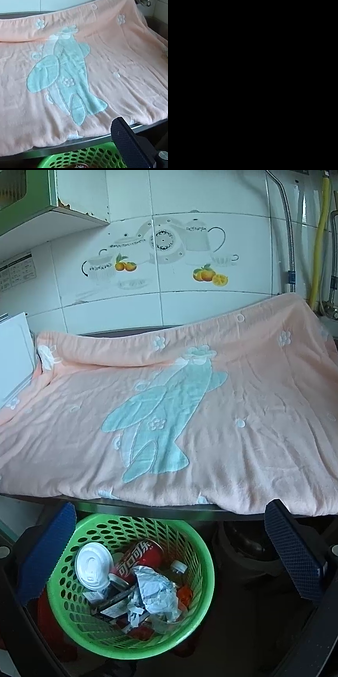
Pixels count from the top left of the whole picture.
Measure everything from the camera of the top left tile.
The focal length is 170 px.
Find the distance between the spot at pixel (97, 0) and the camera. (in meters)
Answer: Approx. 0.690 m.
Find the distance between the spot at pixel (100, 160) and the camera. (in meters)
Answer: Approx. 0.453 m.
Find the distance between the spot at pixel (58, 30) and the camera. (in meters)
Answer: Approx. 0.663 m.
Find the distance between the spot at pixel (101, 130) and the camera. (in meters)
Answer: Approx. 0.357 m.
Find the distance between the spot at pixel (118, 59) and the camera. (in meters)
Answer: Approx. 0.647 m.
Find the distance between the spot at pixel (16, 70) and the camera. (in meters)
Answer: Approx. 0.492 m.
